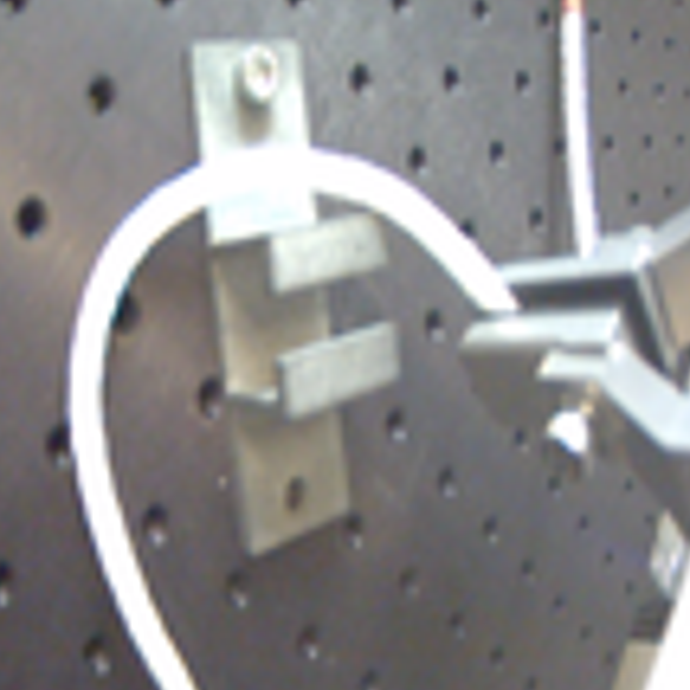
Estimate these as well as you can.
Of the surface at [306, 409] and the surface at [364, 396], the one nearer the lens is the surface at [306, 409].
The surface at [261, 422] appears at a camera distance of 6.1 inches.
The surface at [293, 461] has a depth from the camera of 6.3 inches.
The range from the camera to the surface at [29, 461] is 4.9 inches.
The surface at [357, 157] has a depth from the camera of 6.9 inches.
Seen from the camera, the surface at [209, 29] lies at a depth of 5.8 inches.
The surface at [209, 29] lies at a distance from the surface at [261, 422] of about 2.7 inches.
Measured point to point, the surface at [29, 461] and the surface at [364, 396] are 3.4 inches apart.
